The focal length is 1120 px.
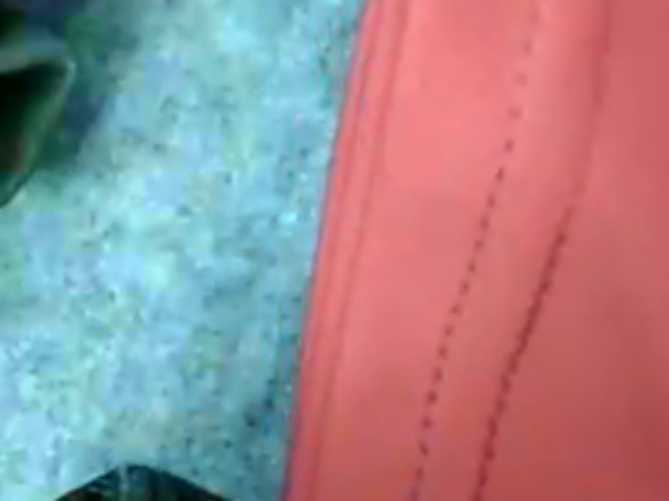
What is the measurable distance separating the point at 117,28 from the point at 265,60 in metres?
0.01

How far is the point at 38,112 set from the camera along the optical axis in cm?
10.4

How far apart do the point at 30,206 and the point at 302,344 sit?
31 millimetres

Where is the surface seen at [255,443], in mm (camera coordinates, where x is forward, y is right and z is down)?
(118, -8, 20)

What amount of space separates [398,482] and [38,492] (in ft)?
0.13

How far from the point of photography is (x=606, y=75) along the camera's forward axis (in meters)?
0.11

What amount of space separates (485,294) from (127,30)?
4.4 cm

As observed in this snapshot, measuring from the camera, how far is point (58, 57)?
99 millimetres

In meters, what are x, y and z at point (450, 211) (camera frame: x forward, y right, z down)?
(0.114, 0.011, -0.004)

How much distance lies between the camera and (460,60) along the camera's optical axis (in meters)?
0.11

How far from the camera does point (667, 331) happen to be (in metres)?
0.12

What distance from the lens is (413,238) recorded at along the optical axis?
114 mm

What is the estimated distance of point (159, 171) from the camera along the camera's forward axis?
0.11 m

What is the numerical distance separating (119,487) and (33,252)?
0.03m

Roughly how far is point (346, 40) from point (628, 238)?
34mm

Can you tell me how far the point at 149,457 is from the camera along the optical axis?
0.12 meters

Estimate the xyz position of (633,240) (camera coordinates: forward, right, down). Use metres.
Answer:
(0.116, 0.029, -0.001)

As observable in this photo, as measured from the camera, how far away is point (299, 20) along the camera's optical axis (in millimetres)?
111
